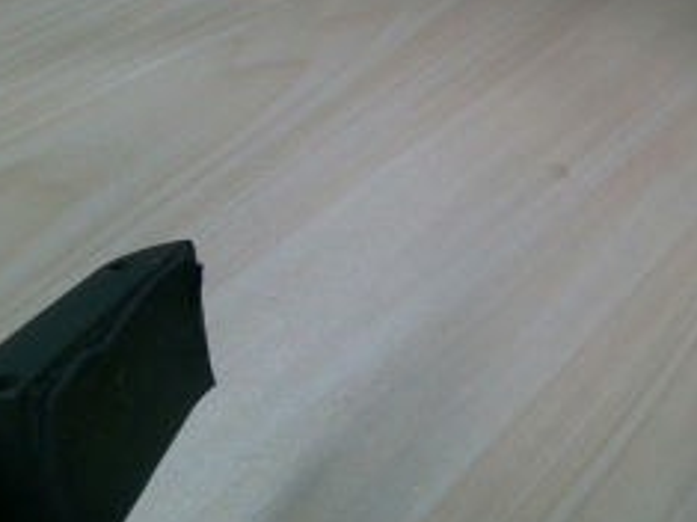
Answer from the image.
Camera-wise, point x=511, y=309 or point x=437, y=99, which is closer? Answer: Point x=511, y=309.
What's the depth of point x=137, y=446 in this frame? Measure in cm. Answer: 8.2 centimeters.
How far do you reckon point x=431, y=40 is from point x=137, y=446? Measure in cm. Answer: 18.2 centimeters.
